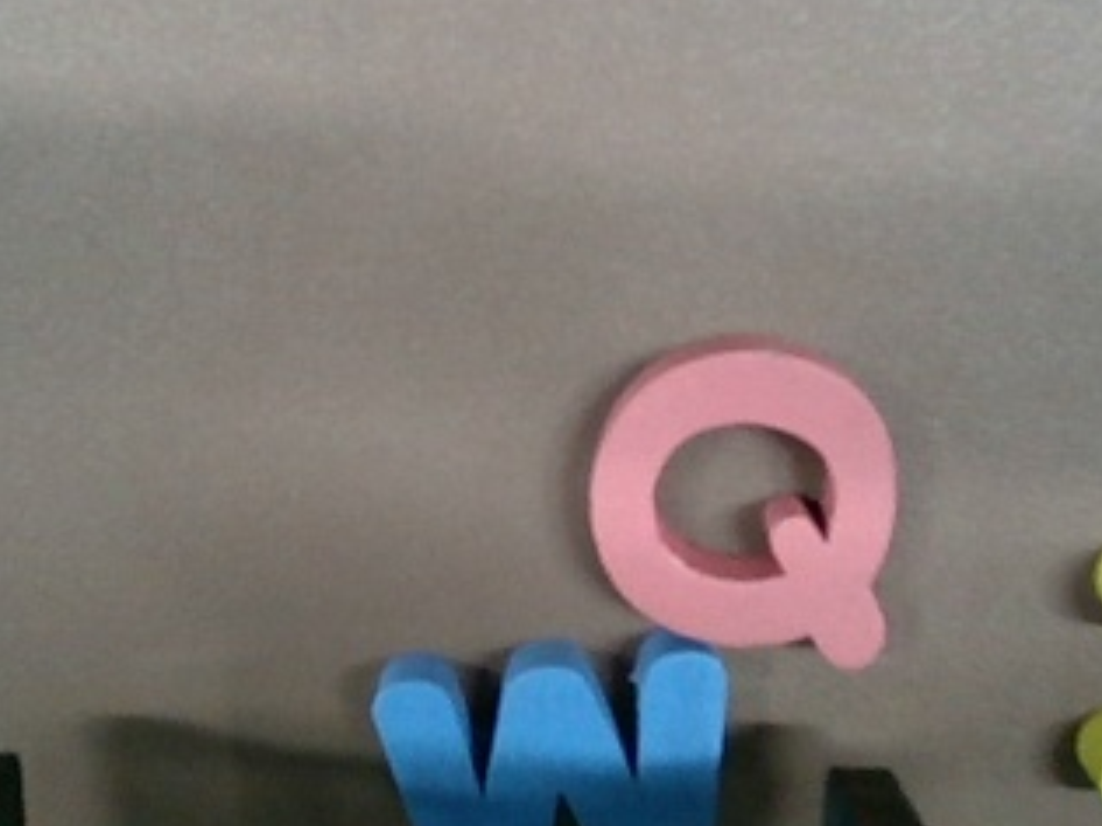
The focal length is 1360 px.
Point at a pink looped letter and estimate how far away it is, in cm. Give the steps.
Pixel: (792, 593)
Endpoints: (729, 646), (757, 342)
Span in the image = √((757 - 729)² + (646 - 342)²) = 305 px
True span ≈ 3.3 cm
Distance = focal length · true span / span in the image = 1360 · 3.3 / 305 = 14.7 cm
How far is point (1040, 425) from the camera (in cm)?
14.7
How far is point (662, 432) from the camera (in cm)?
14.1
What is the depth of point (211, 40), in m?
0.141
